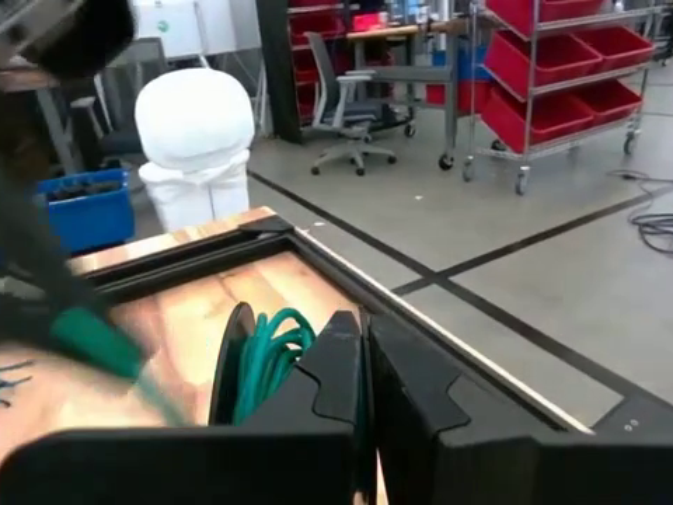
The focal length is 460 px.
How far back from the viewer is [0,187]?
0.316ft

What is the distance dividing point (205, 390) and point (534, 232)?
224.2cm

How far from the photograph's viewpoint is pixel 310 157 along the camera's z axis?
3.995 meters

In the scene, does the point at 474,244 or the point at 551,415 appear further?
the point at 474,244

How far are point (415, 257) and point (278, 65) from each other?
9.800 ft

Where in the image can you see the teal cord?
(272, 355)

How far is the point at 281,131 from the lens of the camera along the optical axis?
4.678 metres

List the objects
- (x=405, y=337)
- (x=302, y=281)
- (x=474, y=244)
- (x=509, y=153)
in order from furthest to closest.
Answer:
1. (x=509, y=153)
2. (x=474, y=244)
3. (x=302, y=281)
4. (x=405, y=337)

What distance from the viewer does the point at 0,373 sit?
40.0 centimetres

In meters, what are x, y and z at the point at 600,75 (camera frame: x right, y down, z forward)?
(1.636, -1.099, 2.848)

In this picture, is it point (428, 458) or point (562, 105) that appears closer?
point (428, 458)

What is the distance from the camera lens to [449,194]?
2.879m

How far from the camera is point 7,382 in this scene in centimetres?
38.5

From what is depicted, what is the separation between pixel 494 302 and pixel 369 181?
1674mm

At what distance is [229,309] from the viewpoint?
475mm

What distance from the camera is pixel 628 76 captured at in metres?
3.240

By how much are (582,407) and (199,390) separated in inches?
49.90

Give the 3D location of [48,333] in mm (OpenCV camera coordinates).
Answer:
(-61, 17, 93)
